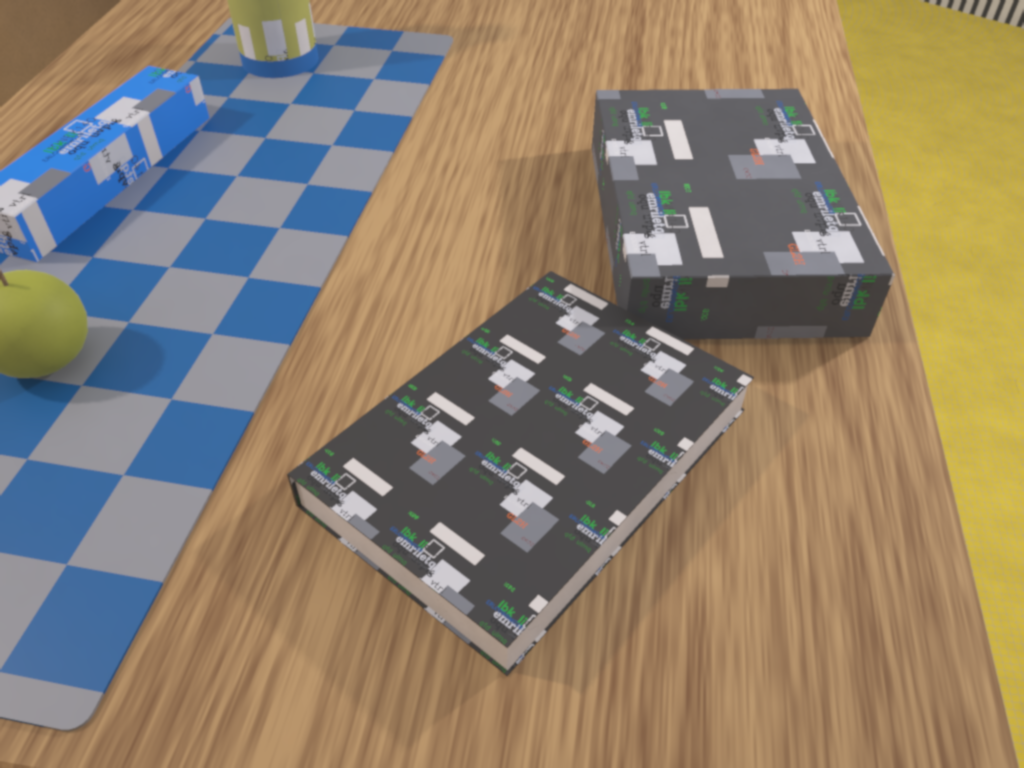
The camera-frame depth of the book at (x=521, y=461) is 42.1 centimeters.
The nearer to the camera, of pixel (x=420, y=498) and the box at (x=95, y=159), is pixel (x=420, y=498).
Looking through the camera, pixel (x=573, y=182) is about 63.4 centimeters away.
